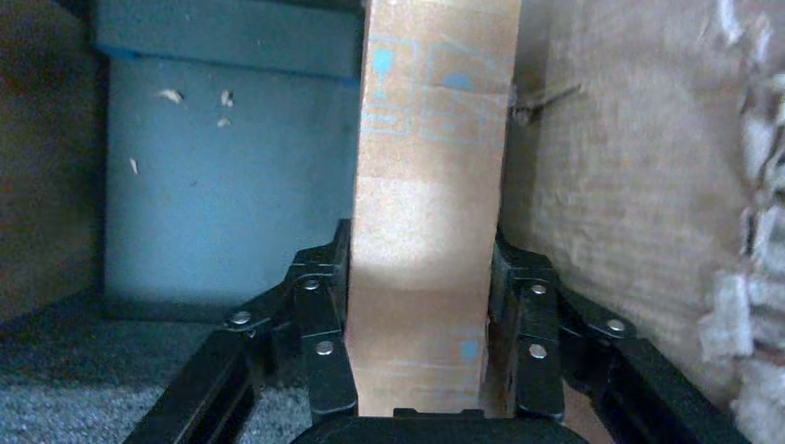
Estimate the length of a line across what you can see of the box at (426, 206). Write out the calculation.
True size: about 5.0 cm
Endpoints: (354, 201), (498, 212)
Size in pixels = sqrt((498 - 354)^2 + (212 - 201)^2) = 144 px
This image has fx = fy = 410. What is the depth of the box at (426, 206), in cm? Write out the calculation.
Depth = focal length * true size / size in pixels = 410 * 5.0 / 144 = 14.2 cm
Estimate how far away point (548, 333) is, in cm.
9.8
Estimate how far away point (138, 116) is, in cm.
26.2
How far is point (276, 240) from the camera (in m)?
0.284
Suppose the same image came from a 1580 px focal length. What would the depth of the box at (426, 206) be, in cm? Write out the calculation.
Depth = focal length * true size / size in pixels = 1580 * 5.0 / 144 = 54.9 cm
